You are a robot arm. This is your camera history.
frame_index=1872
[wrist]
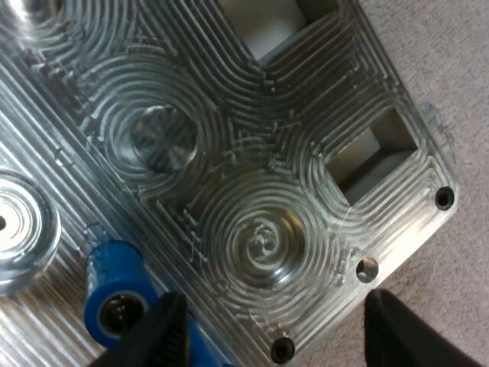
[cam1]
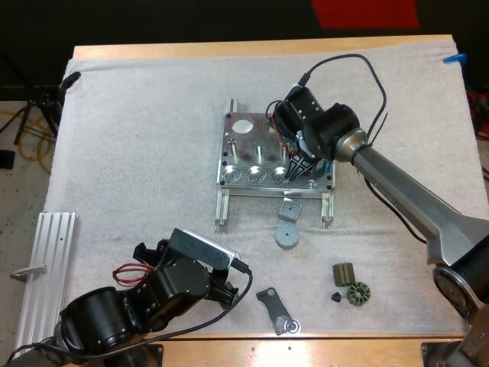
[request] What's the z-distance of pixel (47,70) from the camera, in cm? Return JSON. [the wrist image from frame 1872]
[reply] {"result_cm": 14.3}
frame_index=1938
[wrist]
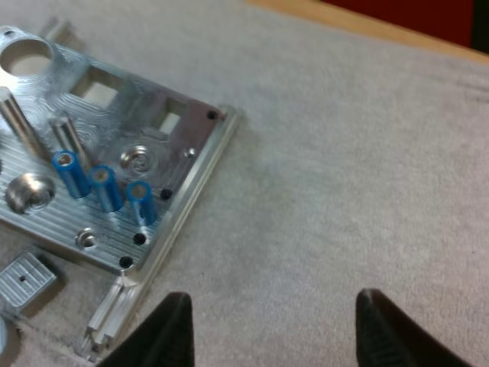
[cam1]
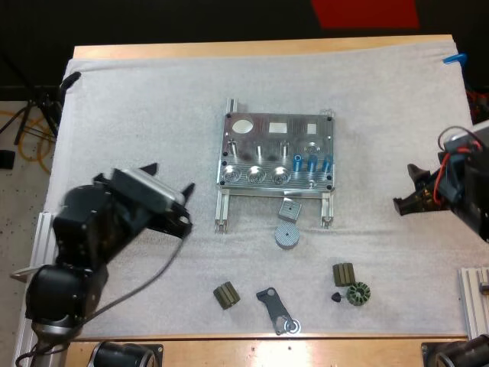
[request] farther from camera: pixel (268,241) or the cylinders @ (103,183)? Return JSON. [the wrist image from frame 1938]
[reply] {"result": "pixel (268,241)"}
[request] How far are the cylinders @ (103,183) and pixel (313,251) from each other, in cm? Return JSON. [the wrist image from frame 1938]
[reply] {"result_cm": 20.9}
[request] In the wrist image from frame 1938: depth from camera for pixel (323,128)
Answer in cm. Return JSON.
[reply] {"result_cm": 52.2}
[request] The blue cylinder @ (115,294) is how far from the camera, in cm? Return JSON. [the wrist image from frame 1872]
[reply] {"result_cm": 12.4}
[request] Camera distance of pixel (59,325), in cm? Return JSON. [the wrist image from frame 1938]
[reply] {"result_cm": 40.1}
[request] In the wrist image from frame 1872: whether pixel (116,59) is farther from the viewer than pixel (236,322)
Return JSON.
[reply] {"result": false}
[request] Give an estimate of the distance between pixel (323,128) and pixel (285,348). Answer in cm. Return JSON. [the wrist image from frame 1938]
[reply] {"result_cm": 24.3}
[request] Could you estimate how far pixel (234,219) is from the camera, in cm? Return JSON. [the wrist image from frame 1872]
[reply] {"result_cm": 16.9}
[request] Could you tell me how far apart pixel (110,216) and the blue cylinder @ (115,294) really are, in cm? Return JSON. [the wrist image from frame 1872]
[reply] {"result_cm": 3.7}
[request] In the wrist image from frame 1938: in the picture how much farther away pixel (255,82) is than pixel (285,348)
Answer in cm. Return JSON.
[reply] {"result_cm": 13.7}
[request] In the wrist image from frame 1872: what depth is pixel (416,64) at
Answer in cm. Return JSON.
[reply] {"result_cm": 25.8}
